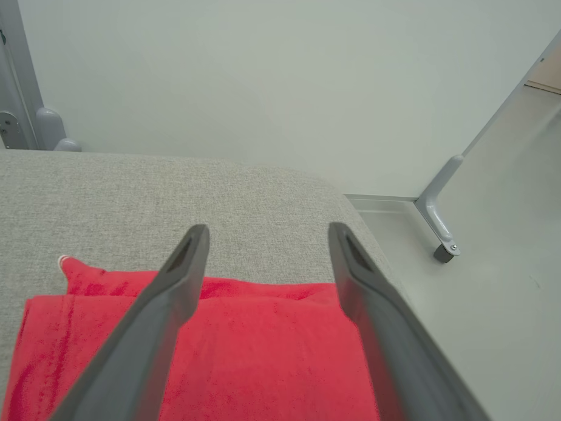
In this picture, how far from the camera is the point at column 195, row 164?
~30.8 centimetres
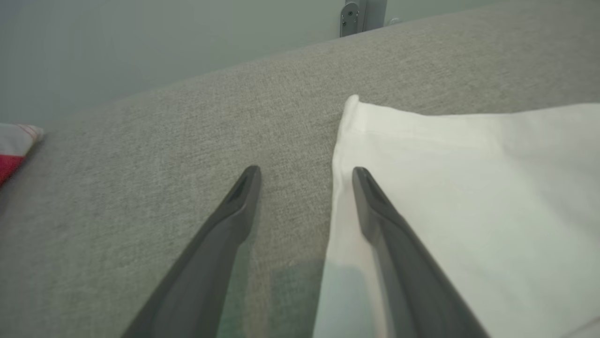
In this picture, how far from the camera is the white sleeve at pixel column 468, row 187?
~9.3 centimetres
